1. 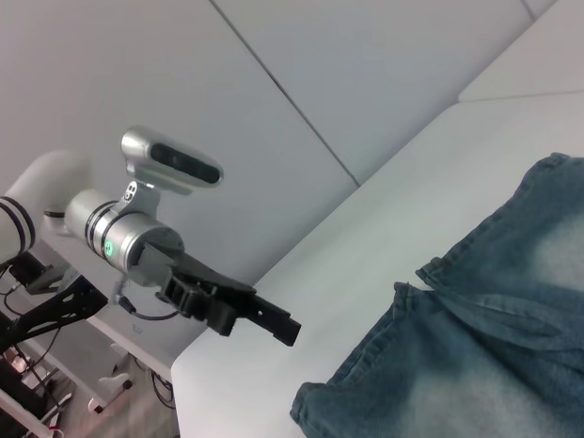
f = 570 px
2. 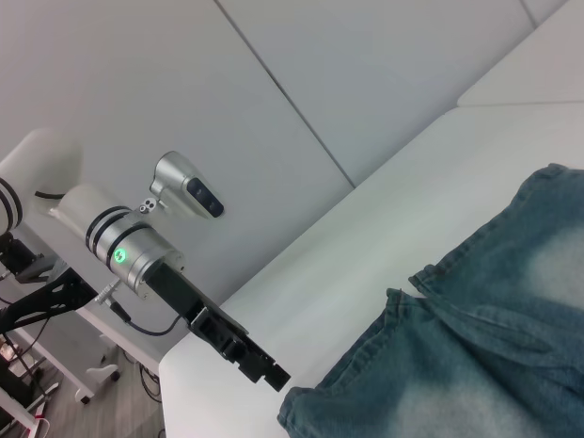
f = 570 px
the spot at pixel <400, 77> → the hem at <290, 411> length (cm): 58.0
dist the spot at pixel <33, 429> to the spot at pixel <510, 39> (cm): 327.5
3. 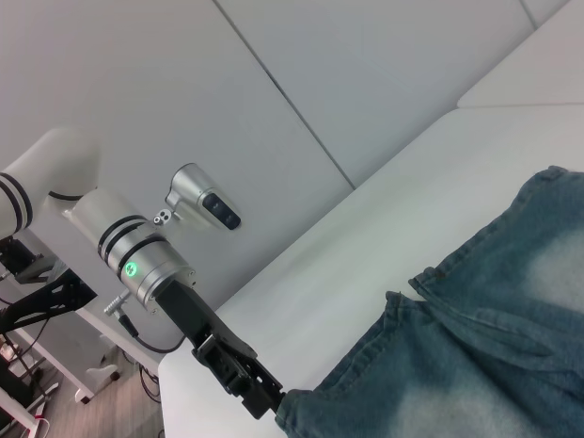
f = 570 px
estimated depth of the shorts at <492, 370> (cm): 39.7
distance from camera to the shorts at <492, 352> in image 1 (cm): 40.9
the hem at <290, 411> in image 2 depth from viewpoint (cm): 47.6
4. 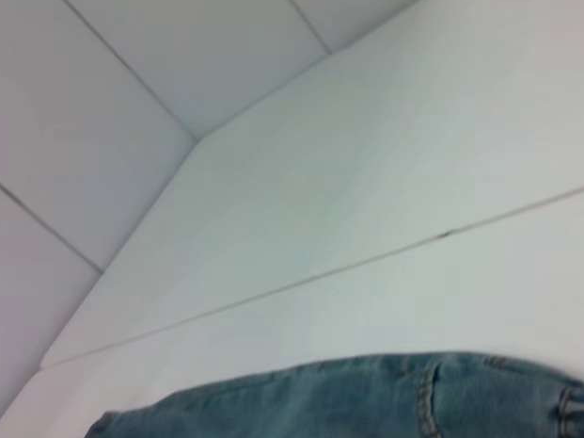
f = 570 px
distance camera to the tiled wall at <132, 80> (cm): 112.7
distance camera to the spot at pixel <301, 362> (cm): 41.6
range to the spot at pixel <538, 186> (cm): 37.7
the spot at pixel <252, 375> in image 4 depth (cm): 42.9
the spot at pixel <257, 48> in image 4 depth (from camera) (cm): 101.1
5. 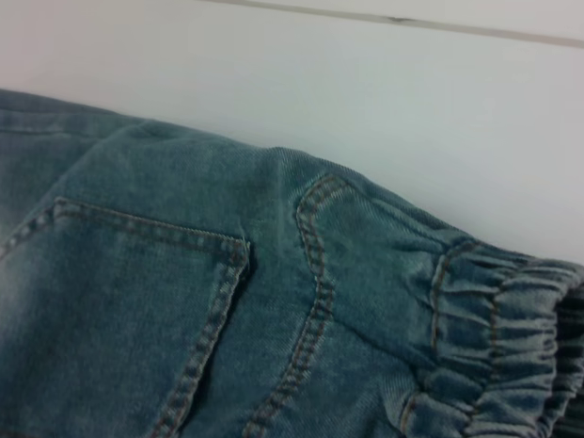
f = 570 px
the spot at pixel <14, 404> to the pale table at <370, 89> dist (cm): 23.0
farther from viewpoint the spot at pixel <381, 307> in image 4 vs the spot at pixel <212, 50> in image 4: spot at pixel <212, 50> in image 4
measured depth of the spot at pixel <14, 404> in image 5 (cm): 25.7
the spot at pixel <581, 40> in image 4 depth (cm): 47.4
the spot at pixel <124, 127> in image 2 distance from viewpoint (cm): 77.8
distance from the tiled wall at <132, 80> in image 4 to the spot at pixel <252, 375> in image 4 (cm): 84.7
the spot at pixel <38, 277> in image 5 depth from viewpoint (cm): 27.6
